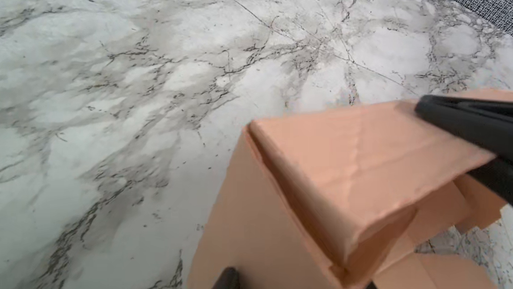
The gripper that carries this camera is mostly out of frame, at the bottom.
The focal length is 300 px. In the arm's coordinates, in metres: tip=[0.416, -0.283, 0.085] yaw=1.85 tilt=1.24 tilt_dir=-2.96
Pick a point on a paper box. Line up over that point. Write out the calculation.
Paper box: pixel (291, 231)
Going straight down, the gripper lands at: (289, 286)
Offset right in the picture ~ -0.010 m
Offset up in the picture ~ 0.000 m
Picture right, in the arm's axes = (cos(yaw), sin(yaw)) = (cos(1.85), sin(1.85)) = (-0.276, 0.961)
Picture up, in the arm's axes = (-sin(yaw), cos(yaw)) = (-0.961, -0.276)
Move = offset right * picture right + offset up * picture up = -0.010 * (-0.276, 0.961) + 0.000 * (-0.961, -0.276) = (0.003, -0.010) m
Target = tip + move = (0.416, -0.283) + (0.003, -0.010) = (0.419, -0.293) m
Length of the move = sqrt(0.003**2 + (-0.010)**2) = 0.010 m
Lined up to begin with (within 0.02 m)? 0.010 < 0.02, so yes
